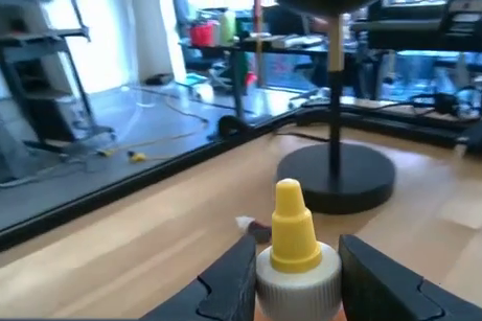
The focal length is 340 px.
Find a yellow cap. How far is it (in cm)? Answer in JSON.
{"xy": [295, 247], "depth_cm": 9.4}
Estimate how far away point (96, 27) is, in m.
4.626
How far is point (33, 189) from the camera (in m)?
2.656
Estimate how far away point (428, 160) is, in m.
0.508
